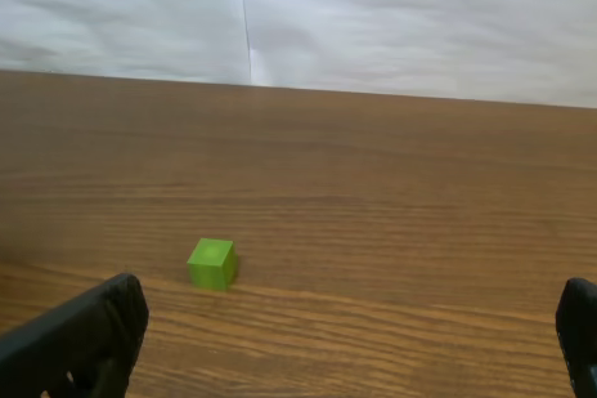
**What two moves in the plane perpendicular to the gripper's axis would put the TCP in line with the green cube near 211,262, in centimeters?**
left 10.4, down 13.1

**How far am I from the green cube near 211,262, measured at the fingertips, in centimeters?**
23.5

